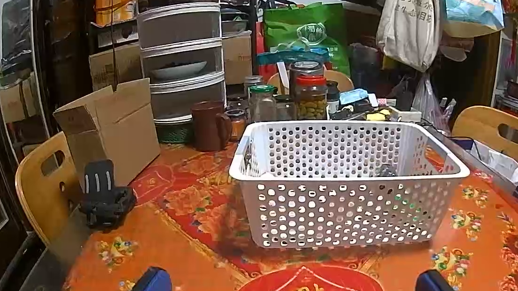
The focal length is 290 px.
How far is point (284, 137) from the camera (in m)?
0.505
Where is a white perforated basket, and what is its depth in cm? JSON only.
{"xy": [347, 199], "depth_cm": 32.9}
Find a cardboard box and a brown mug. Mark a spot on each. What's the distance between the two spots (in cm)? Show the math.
Cardboard box: pixel (113, 127), depth ≈ 48.3 cm
Brown mug: pixel (207, 125), depth ≈ 66.2 cm
Offset in the image plane ≈ 15.0 cm
Depth offset = 66.2 - 48.3 = 17.9 cm
Distance = √(offset in the image plane² + depth offset²) = √(15.0² + 17.9²) = 23.4 cm
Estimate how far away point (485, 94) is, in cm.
189.9
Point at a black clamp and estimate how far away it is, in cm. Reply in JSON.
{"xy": [105, 199], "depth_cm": 41.7}
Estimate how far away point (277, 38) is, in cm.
117.8
